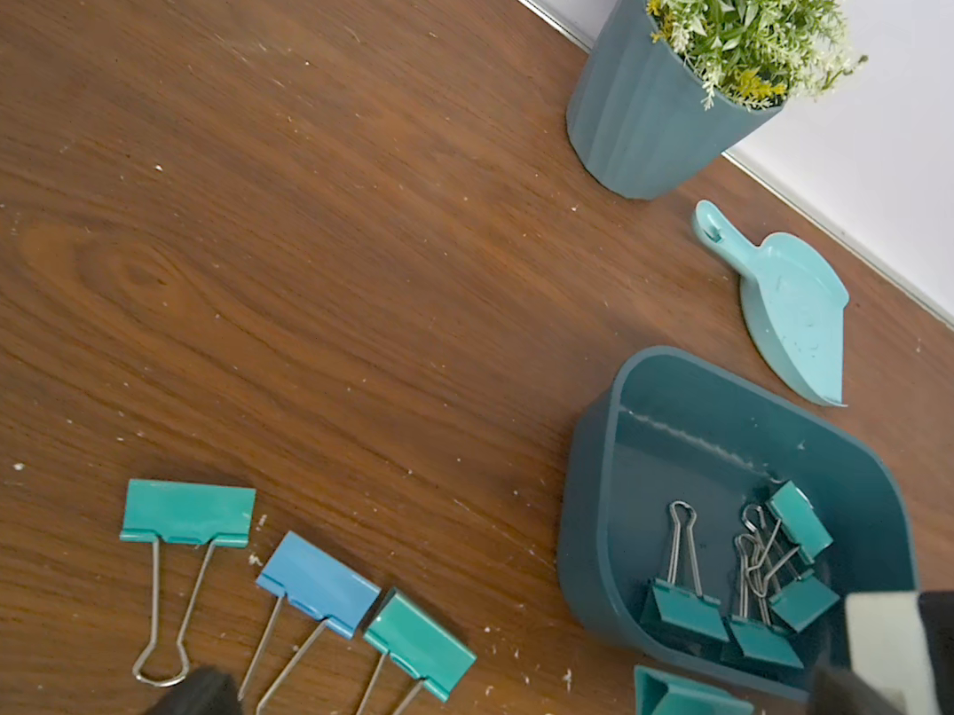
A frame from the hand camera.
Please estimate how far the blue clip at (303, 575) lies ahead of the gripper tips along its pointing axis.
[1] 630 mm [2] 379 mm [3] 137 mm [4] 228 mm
3
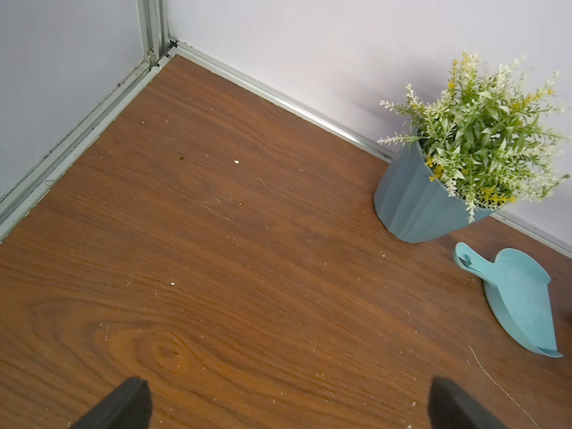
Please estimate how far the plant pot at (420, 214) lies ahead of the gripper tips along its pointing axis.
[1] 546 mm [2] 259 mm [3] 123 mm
2
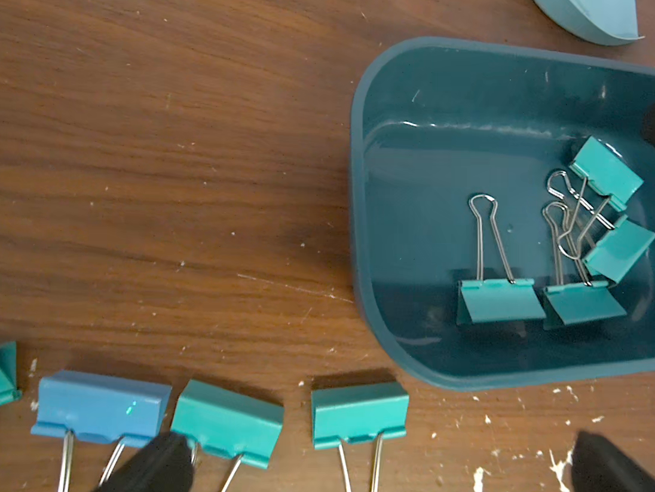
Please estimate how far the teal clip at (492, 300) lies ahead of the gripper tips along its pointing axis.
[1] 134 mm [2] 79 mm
1
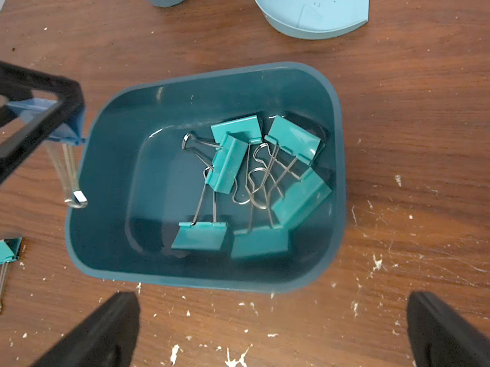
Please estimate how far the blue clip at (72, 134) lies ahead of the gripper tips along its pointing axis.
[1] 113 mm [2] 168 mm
1
